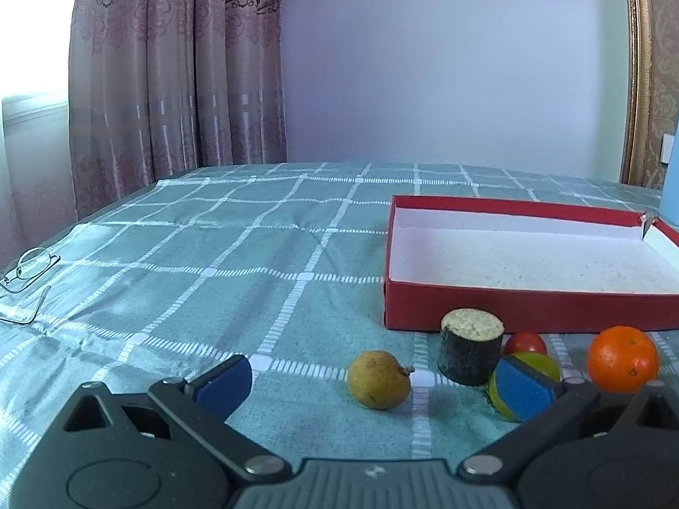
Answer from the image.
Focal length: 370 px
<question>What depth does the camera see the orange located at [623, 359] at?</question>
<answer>Looks like 16 centimetres.</answer>
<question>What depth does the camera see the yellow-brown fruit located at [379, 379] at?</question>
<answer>Looks like 16 centimetres.</answer>
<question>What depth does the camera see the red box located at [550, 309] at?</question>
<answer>Looks like 21 centimetres.</answer>
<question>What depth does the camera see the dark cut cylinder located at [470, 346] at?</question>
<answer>Looks like 18 centimetres.</answer>
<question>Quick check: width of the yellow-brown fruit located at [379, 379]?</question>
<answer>Looks like 3 centimetres.</answer>
